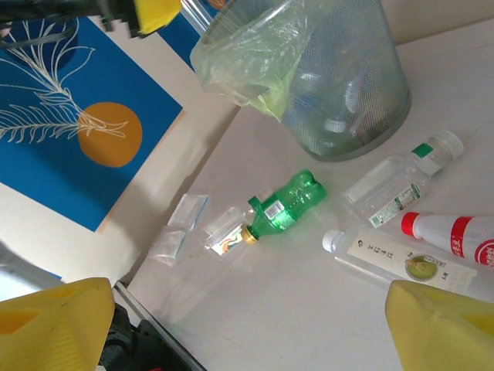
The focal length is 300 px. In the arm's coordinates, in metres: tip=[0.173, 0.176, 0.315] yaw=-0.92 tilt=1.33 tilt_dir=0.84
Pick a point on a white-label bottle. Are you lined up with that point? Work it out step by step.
White-label bottle: at (380, 256)
Going straight down, the gripper lands: below the picture
Gap right in the picture ~ -0.005 m
Gap up in the picture ~ 0.141 m
Picture right, in the arm's axes = (cos(yaw), sin(yaw)) = (cos(-0.92), sin(-0.92)) = (0.606, -0.796)
Picture up, in the arm's axes = (-sin(yaw), cos(yaw)) = (0.796, 0.606)
Move = gap right * picture right + gap up * picture up = -0.005 * (0.606, -0.796) + 0.141 * (0.796, 0.606) = (0.109, 0.089) m
Target = tip + move = (0.173, 0.176) + (0.109, 0.089) = (0.282, 0.265) m
Length of the move = sqrt(0.109**2 + 0.089**2) = 0.141 m
Lined up (within 0.02 m)? 0.141 >= 0.02, so no
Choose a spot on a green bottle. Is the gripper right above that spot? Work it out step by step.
Green bottle: at (283, 208)
Going straight down, the gripper lands: below the picture
Gap right in the picture ~ -0.123 m
Gap up in the picture ~ 0.282 m
Picture right, in the arm's axes = (cos(yaw), sin(yaw)) = (cos(-0.92), sin(-0.92)) = (0.606, -0.796)
Picture up, in the arm's axes = (-sin(yaw), cos(yaw)) = (0.796, 0.606)
Move = gap right * picture right + gap up * picture up = -0.123 * (0.606, -0.796) + 0.282 * (0.796, 0.606) = (0.150, 0.269) m
Target = tip + move = (0.173, 0.176) + (0.150, 0.269) = (0.323, 0.445) m
Length of the move = sqrt(0.150**2 + 0.269**2) = 0.308 m
Lined up (within 0.02 m)? 0.308 >= 0.02, so no
